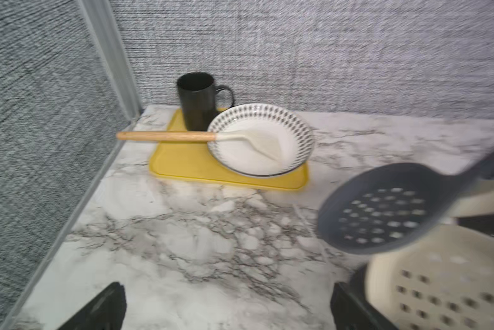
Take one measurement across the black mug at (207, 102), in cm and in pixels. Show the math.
Real size ≈ 10.4 cm
Edge pixels: (201, 72), (211, 120)
Apparent size = √((211 − 201)² + (120 − 72)²) = 49 px
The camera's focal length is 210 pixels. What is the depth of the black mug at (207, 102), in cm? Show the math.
Distance = focal length × real size ÷ apparent size = 210 × 10.4 ÷ 49 = 44.6 cm
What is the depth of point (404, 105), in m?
0.510
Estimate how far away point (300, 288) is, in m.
0.274
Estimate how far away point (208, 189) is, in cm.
37.4
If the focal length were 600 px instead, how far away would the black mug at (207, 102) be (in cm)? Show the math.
Distance = focal length × real size ÷ apparent size = 600 × 10.4 ÷ 49 = 127.3 cm
